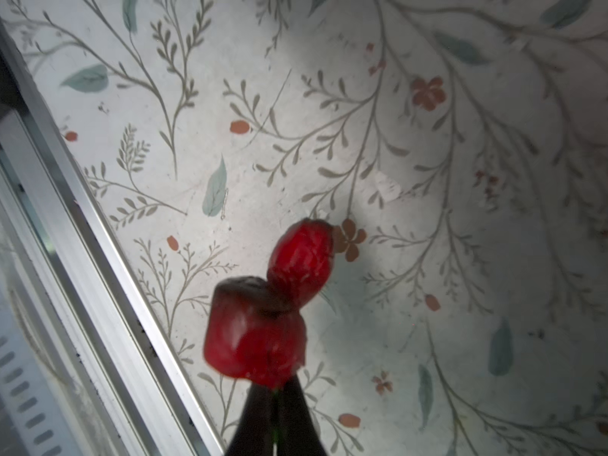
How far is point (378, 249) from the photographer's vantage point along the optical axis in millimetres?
131

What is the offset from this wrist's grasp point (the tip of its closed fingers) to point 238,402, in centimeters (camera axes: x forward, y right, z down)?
(4.6, -2.6, 4.2)

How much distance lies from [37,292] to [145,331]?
76mm

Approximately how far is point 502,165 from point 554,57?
46mm

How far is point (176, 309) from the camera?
14.0cm

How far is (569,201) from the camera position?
0.124 meters

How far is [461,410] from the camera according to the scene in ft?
0.436

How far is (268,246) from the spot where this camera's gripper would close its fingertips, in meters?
0.056

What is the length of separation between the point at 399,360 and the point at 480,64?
0.135 m

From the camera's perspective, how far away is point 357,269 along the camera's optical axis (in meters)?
0.132

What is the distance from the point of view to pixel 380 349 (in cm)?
13.3

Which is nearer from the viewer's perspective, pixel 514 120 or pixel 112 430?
pixel 514 120

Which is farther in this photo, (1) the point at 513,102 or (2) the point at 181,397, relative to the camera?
(2) the point at 181,397

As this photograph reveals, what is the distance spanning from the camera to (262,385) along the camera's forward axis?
74 millimetres

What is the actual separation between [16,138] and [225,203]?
0.474 feet

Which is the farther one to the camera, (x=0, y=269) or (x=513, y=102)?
(x=0, y=269)

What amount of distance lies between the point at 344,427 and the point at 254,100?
166mm

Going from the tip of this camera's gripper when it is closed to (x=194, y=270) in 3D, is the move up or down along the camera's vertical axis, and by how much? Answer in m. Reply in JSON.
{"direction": "up", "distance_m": 0.026}

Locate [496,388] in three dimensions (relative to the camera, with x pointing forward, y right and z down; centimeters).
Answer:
(13.1, 8.9, 7.0)

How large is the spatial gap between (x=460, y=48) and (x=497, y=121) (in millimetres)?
35

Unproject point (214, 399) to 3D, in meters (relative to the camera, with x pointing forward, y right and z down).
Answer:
(0.141, -0.051, 0.091)

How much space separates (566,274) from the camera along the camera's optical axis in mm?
126

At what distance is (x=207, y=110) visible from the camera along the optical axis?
0.131 metres

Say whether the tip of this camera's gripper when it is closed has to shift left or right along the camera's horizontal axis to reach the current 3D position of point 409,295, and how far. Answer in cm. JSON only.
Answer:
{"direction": "right", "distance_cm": 6.1}

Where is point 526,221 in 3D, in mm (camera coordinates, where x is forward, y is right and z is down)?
(126, 99, -3)
